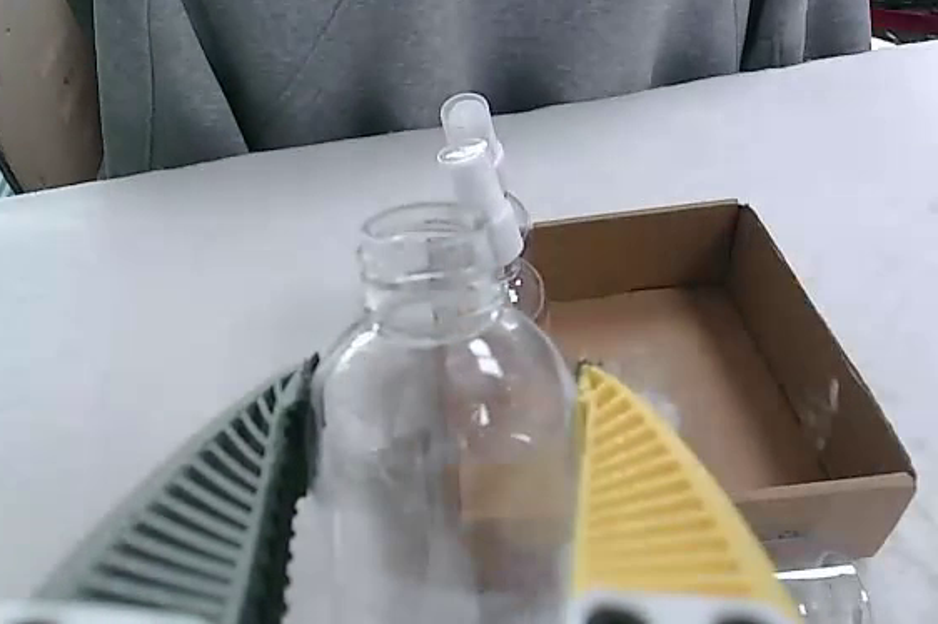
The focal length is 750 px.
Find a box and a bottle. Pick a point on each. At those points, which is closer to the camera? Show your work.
Box: at (683, 299), depth ~ 39.6 cm
Bottle: at (446, 474), depth ~ 10.6 cm
Depths: 10.6 < 39.6
Closer to the camera: bottle
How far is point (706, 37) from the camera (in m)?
0.550
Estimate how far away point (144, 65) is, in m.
0.527
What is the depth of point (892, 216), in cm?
41.8
